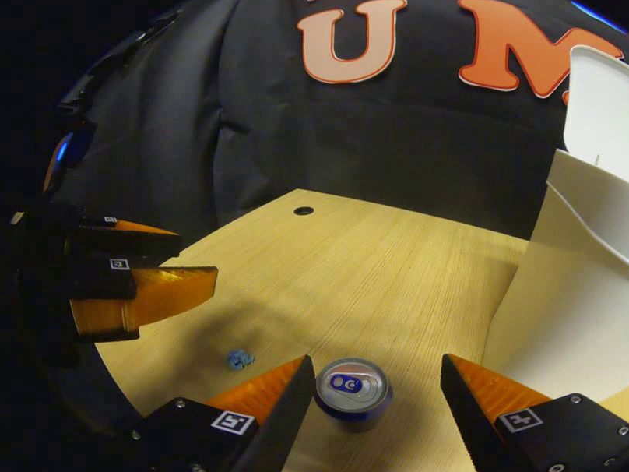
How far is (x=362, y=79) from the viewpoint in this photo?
1.510ft

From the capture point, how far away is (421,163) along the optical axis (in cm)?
51.6

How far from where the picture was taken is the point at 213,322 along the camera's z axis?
1.119ft

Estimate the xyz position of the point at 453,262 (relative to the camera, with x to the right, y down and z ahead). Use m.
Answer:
(0.245, 0.052, 0.391)

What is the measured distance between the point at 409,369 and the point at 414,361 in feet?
0.047

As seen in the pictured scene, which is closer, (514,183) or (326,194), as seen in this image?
(514,183)

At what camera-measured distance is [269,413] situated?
3.19 inches

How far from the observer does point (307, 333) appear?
30.4cm

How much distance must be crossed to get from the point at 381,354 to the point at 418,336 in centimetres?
5.6

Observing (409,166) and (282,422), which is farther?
(409,166)

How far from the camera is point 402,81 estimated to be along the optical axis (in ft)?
1.348

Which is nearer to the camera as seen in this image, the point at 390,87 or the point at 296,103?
the point at 390,87

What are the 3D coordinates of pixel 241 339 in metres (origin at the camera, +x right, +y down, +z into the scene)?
(-0.107, 0.154, 0.306)

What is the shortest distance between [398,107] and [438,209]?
302 millimetres

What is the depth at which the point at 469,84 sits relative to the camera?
328 mm

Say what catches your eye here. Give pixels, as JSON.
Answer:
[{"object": "can", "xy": [351, 392]}]

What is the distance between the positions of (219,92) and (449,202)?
0.712m

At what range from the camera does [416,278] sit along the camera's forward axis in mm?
369
